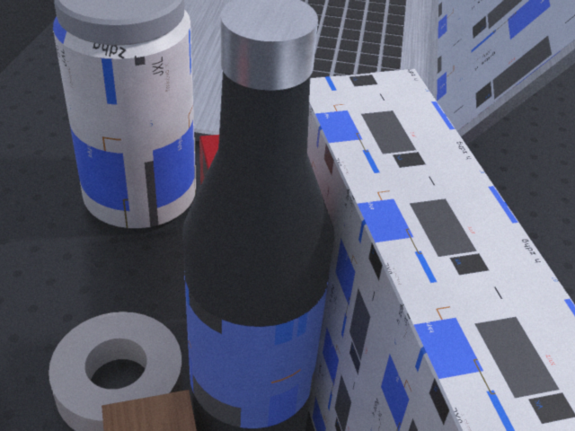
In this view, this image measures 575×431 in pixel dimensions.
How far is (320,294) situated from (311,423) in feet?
0.391

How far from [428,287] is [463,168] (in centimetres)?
6.6

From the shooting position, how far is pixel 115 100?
15.86 inches

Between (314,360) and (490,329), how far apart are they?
11.9 centimetres

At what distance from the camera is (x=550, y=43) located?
478 millimetres

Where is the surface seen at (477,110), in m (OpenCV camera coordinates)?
(0.131, -0.072, 0.508)

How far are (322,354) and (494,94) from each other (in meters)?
0.248

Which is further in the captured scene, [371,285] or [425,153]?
[425,153]

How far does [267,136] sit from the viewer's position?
239 millimetres

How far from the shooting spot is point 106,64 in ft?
1.270

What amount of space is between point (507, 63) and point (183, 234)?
0.319 metres

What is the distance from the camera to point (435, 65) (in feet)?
2.017

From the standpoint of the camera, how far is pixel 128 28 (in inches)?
14.86

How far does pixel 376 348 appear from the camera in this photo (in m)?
0.265

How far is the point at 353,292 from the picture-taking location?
28.4 cm

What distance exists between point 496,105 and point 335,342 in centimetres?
24.6

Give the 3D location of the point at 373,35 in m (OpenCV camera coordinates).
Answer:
(0.076, -0.161, 0.655)

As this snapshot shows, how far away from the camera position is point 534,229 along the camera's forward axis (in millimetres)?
503

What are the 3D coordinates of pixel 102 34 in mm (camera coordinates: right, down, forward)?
(-96, -94, 379)
